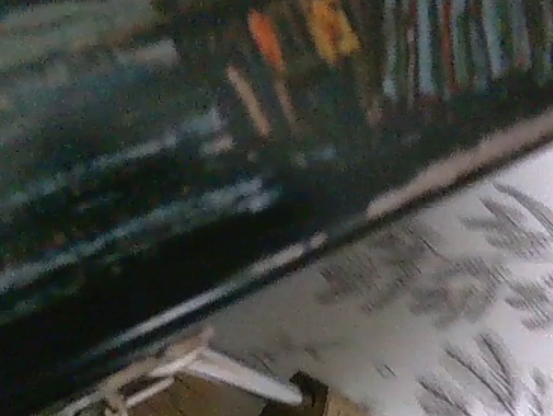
The range offset of the table at pixel (537, 348) beyond pixel (311, 410) is 27 millimetres.
Pixel (501, 412) has a depth from the camera of 134 millimetres.
Pixel (457, 256) appears at a camera distance of 138 millimetres.
In this image, the depth of pixel (404, 329) is roughly 132 millimetres.
In this image, the depth of pixel (543, 377) is roughly 139 millimetres.
In this image, the depth of pixel (467, 360) is roughly 134 millimetres.
Measured from the camera, pixel (519, 223) is 144 millimetres away.
